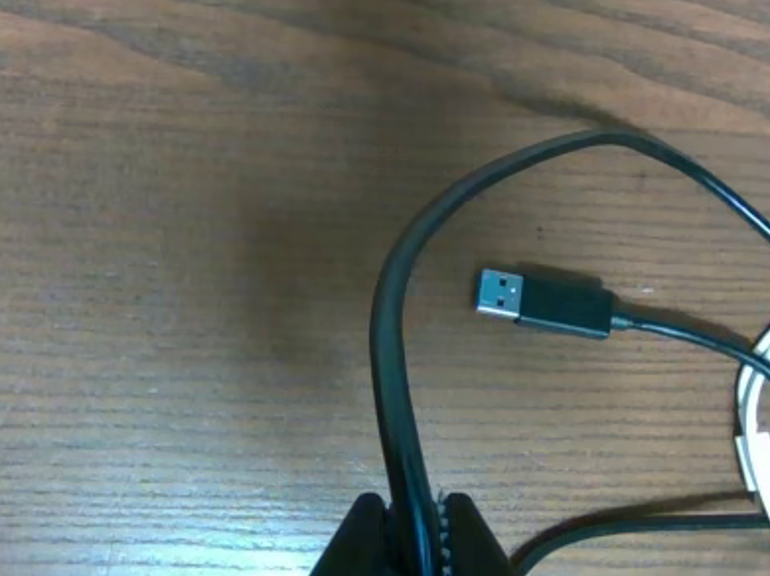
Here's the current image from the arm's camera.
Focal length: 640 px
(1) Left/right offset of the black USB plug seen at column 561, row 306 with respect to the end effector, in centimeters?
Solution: Probably 4.3 cm right.
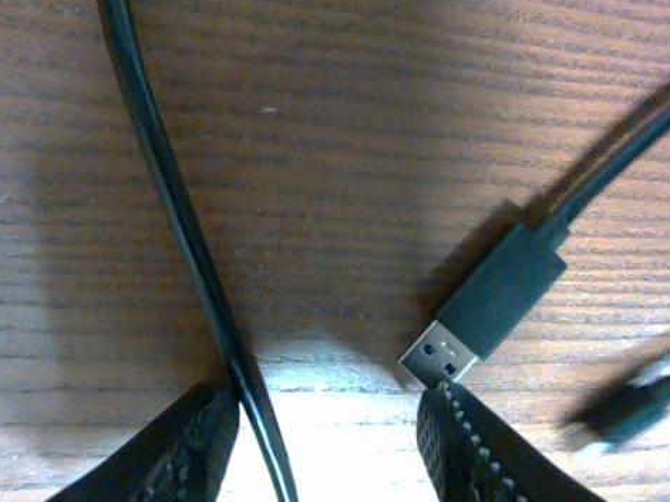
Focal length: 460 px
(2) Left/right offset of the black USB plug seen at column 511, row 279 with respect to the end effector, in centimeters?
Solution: Probably 4.0 cm right.
